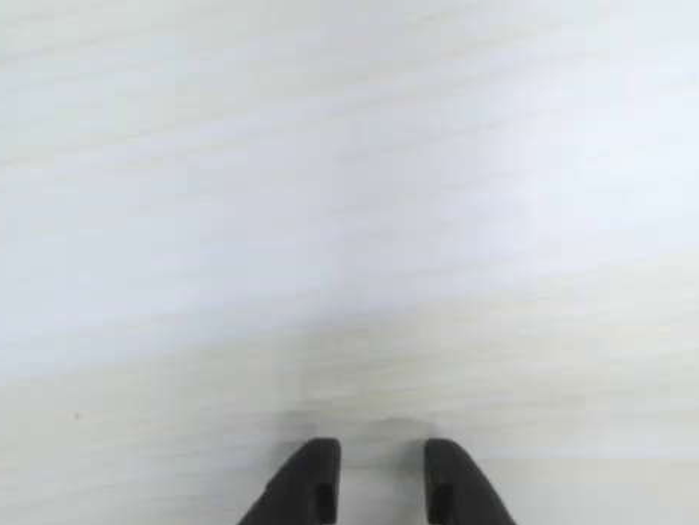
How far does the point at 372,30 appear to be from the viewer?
5.32 inches

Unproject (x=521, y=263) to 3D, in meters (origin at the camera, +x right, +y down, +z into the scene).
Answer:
(0.042, 0.000, 0.130)

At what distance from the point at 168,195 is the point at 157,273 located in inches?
0.81

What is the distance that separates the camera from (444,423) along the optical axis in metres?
0.127

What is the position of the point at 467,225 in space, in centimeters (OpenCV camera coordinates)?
(2.9, -0.9, 13.1)

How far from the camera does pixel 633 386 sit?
12.5 centimetres

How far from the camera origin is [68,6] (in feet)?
0.461

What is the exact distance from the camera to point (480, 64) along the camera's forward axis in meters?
0.133

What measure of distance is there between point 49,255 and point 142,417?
0.050 m

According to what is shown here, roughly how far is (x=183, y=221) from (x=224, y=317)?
27 mm

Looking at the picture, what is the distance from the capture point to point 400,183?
13.3 cm

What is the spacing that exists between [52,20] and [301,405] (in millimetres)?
121

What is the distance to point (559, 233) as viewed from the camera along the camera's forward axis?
0.130 meters

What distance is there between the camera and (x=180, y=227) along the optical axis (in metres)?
0.135

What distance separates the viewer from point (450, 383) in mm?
127

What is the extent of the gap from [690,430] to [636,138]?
7.0cm

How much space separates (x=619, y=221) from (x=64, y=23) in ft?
0.492

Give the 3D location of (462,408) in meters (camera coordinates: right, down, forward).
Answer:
(0.028, 0.036, 0.127)
